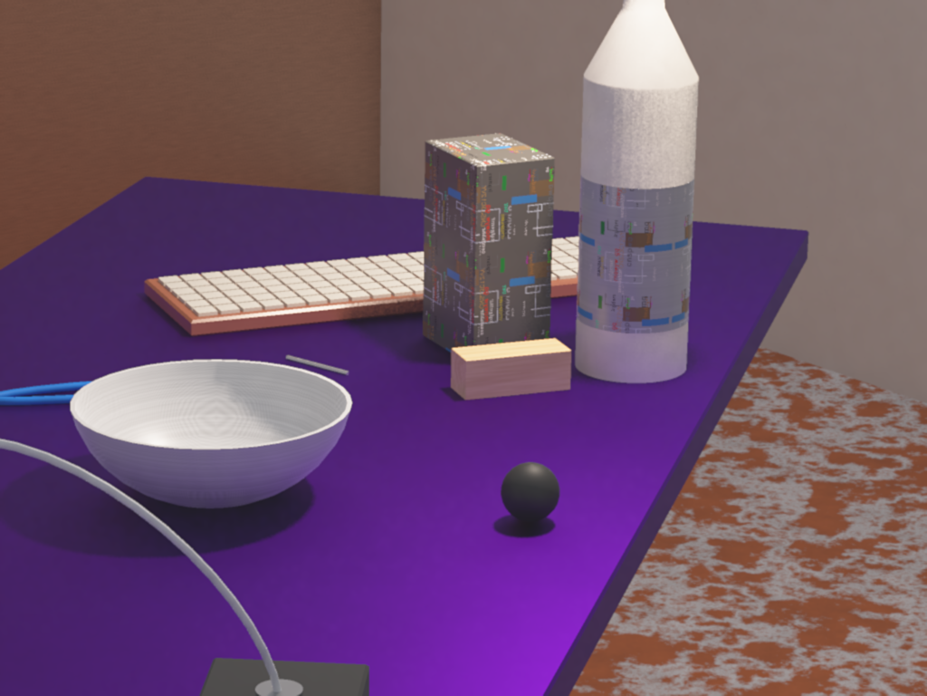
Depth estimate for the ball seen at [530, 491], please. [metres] 1.87 m
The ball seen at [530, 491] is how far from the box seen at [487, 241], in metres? 0.37 m
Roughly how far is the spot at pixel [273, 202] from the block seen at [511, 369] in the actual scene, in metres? 0.62 m
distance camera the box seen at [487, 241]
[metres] 2.19 m
